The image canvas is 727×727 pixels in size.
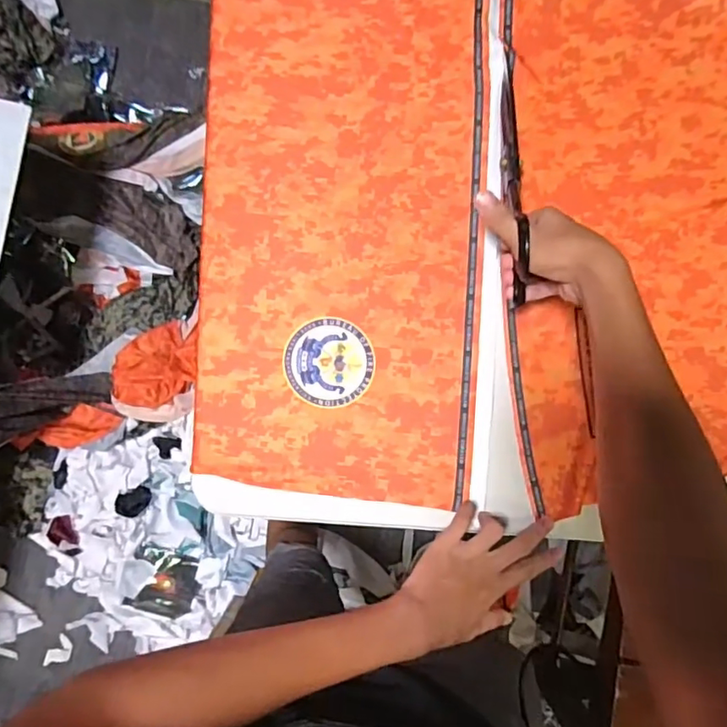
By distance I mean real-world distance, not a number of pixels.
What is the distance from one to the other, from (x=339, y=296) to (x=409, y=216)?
0.104 meters

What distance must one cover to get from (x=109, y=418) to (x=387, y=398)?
90.5cm

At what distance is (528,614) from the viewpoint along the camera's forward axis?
1244mm

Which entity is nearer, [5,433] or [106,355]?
[5,433]

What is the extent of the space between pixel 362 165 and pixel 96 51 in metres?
1.099

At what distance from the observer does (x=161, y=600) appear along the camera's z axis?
1276 millimetres

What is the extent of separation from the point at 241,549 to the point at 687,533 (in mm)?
1064

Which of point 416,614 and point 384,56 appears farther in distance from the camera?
point 384,56

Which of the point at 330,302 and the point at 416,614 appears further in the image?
the point at 330,302

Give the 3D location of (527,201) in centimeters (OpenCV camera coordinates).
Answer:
(16.0, -15.8, 54.0)

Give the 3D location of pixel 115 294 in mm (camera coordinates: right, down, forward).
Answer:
(-564, -155, 1233)

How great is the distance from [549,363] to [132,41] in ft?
4.234

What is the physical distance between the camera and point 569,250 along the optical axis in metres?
0.400

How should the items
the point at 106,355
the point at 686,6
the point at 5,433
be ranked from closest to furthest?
the point at 686,6
the point at 5,433
the point at 106,355

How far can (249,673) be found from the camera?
0.357 metres

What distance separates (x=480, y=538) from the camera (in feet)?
1.613

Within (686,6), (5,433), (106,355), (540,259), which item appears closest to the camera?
(540,259)

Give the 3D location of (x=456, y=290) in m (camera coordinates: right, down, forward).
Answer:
(0.092, -0.072, 0.542)

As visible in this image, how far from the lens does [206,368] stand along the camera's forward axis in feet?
1.788

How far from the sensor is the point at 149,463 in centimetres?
125.0

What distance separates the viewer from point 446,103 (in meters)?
0.540

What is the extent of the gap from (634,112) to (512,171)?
14.9 centimetres

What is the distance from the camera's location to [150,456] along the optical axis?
1.247 metres
